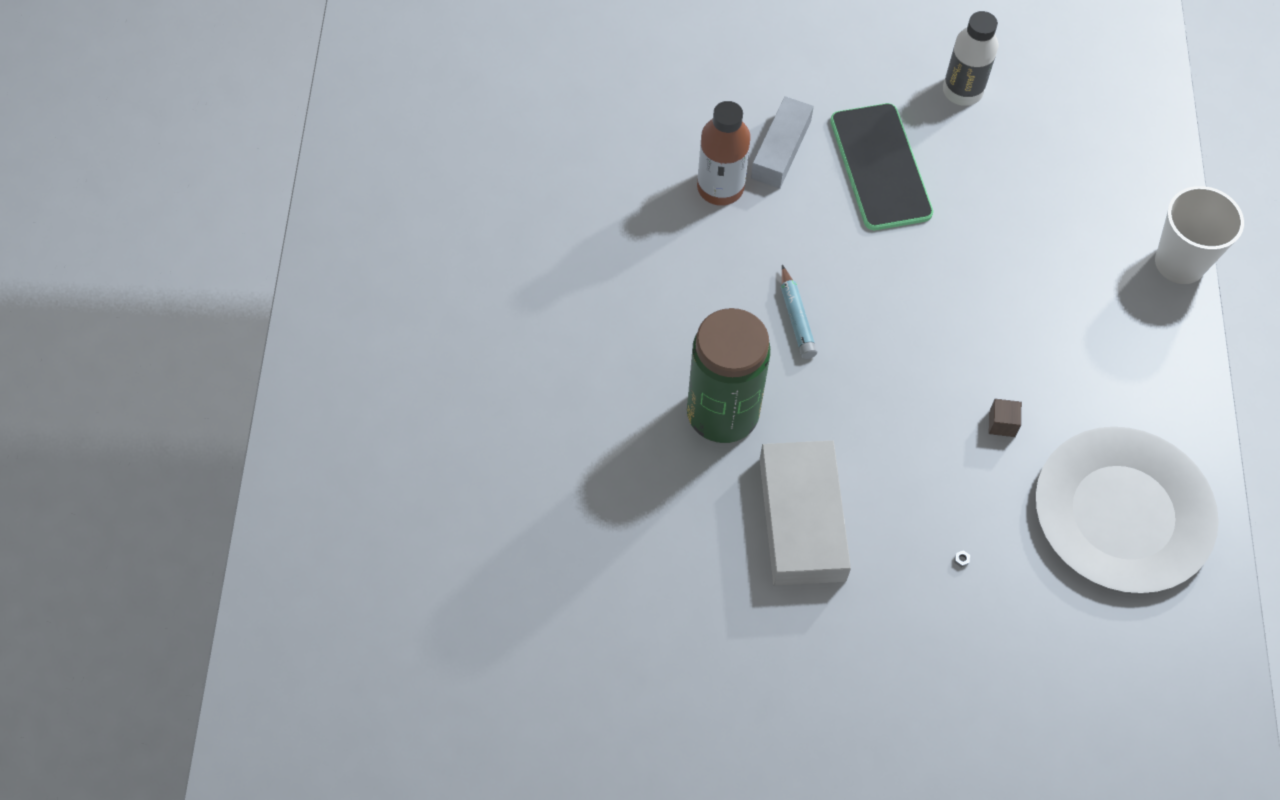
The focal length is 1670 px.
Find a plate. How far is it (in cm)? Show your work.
Location: (1127, 509)
Opposite edges: (1061, 444), (1192, 575)
Size in the image = √((1192 - 1061)² + (575 - 444)²) = 185 px
True size ≈ 17.2 cm
Depth = focal length × true size / size in the image = 1670 × 17.2 / 185 = 155.3 cm
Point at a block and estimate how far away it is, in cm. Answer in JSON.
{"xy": [1005, 417], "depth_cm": 162.2}
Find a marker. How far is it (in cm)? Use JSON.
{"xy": [798, 316], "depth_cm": 168.3}
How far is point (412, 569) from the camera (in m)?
1.566
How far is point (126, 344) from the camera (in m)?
2.617
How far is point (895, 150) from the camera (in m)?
1.791
